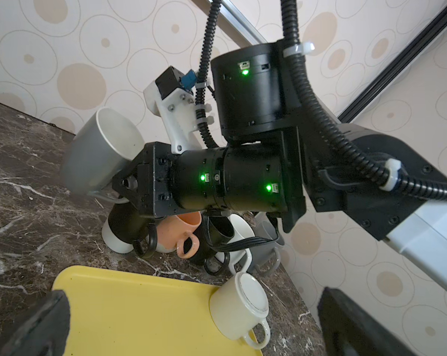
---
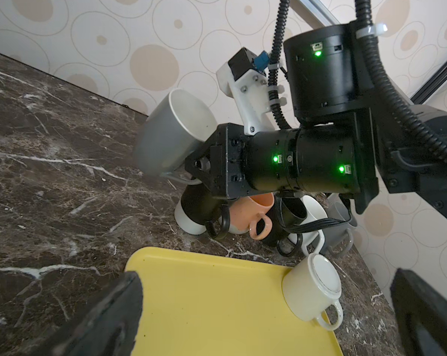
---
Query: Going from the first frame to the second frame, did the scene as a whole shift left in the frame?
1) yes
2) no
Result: 2) no
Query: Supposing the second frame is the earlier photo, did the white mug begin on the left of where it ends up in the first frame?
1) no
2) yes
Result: 1) no
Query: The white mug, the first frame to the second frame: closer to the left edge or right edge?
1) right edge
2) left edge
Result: 1) right edge
